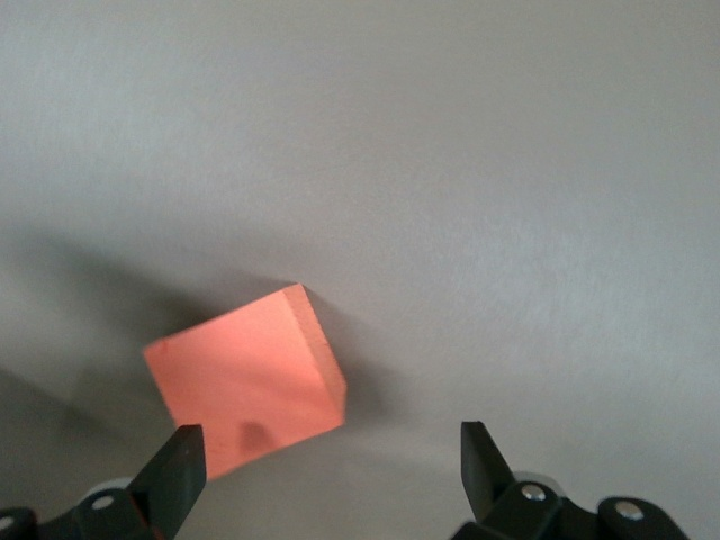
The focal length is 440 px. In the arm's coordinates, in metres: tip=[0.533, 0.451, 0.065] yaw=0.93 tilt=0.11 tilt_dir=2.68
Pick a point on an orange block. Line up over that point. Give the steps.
Orange block: pixel (253, 374)
Where the gripper would land: (335, 423)
Gap right in the image: about -0.031 m
Gap up in the image: about 0.020 m
Image right, in the arm's axes = (cos(yaw), sin(yaw)) = (cos(0.93), sin(0.93)) = (0.598, 0.802)
Image up, in the arm's axes = (-sin(yaw), cos(yaw)) = (-0.802, 0.598)
Move = gap right * image right + gap up * image up = -0.031 * (0.598, 0.802) + 0.020 * (-0.802, 0.598) = (-0.035, -0.013) m
Target = tip + move = (0.533, 0.451) + (-0.035, -0.013) = (0.498, 0.438) m
Length of the move = sqrt((-0.035)^2 + (-0.013)^2) = 0.037 m
Lined up before the move (within 0.02 m)? 0.037 >= 0.02, so no
